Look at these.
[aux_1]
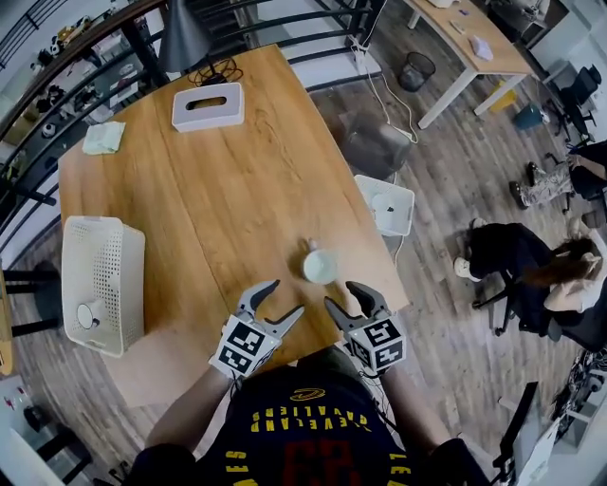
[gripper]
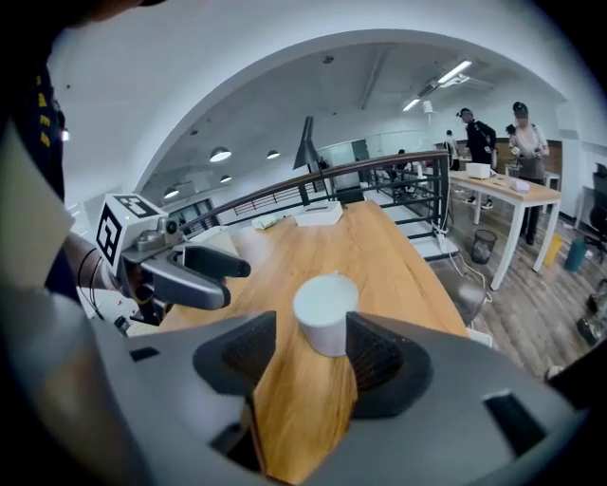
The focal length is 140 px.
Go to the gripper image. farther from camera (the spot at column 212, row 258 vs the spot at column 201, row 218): spot at column 201, row 218
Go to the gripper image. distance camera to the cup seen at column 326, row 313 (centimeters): 15
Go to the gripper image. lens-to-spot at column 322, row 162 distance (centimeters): 610
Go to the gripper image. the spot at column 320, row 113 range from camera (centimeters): 410
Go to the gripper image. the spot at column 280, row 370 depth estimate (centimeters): 17
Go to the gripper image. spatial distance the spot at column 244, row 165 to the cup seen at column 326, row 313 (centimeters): 711
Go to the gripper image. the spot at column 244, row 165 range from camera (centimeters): 565
